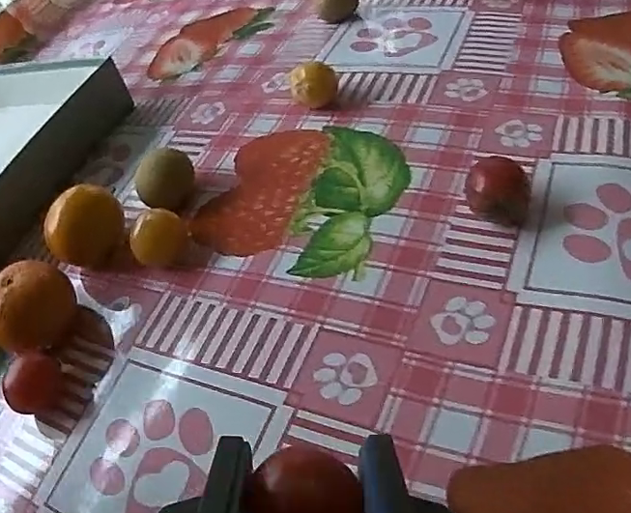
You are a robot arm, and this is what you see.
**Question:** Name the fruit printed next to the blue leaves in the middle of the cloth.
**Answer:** The leaves are green, not blue, and the printed fruit beside them is a strawberry.

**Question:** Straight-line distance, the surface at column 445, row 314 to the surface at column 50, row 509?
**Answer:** Approximately 150 mm.

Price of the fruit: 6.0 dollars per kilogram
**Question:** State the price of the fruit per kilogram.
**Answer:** The fruit costs 6.0 dollars per kilogram.

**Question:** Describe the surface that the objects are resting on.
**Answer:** A patterned pink and white tablecloth

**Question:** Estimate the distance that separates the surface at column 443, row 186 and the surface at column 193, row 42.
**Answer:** 229 mm or so.

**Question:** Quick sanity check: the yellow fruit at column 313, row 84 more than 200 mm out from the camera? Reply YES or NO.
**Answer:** YES

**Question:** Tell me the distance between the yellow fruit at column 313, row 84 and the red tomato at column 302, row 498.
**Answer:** Roughly 203 mm in a straight line.

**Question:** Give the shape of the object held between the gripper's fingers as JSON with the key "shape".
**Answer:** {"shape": "round"}

